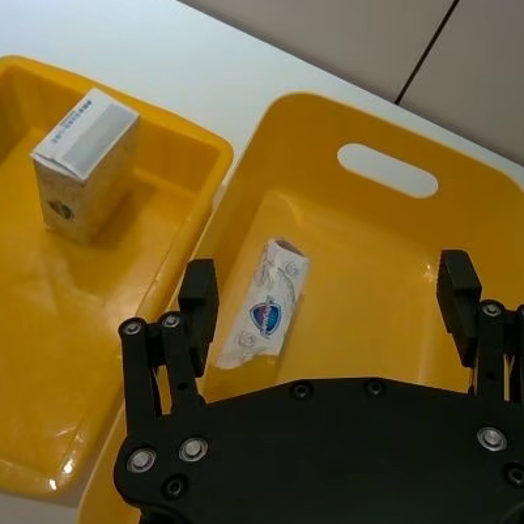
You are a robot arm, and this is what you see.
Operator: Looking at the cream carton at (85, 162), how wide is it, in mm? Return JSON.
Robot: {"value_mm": 51}
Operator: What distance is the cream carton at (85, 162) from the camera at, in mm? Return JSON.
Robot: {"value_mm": 293}
